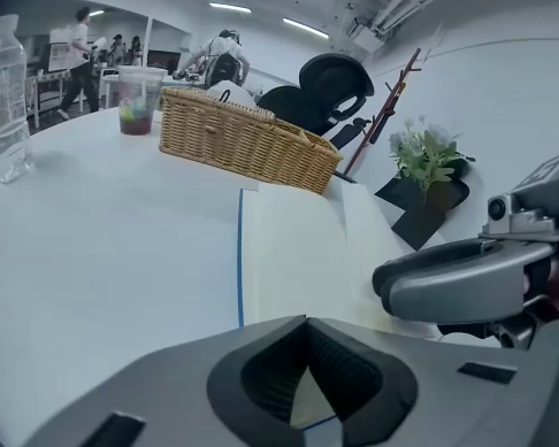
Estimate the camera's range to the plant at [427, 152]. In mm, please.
The camera is separated from the plant at [427, 152] by 259 mm.
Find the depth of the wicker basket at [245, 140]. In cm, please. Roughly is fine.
The depth of the wicker basket at [245, 140] is 25 cm.
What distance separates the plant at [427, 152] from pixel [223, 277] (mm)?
The Euclidean distance from the plant at [427, 152] to pixel [223, 277] measures 410 mm.
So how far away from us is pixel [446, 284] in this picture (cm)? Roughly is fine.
Pixel [446, 284] has a depth from the camera of 5 cm.
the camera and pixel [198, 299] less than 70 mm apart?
no
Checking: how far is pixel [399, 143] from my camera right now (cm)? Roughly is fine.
The distance between the lens and pixel [399, 143] is 30 cm.
